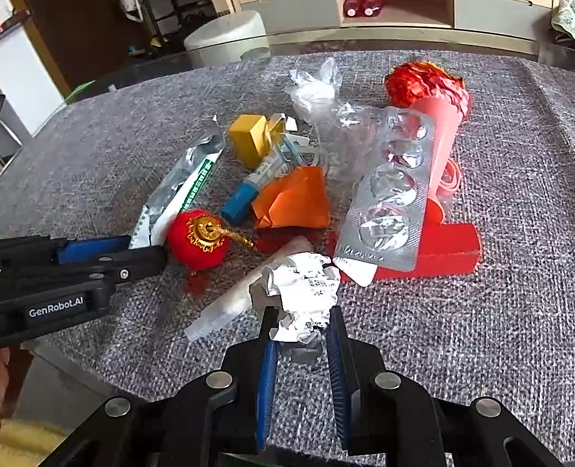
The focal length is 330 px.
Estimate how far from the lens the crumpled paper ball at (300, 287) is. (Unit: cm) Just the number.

10.8

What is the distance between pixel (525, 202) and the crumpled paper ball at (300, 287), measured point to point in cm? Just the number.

17.1

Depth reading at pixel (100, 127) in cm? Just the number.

40.1

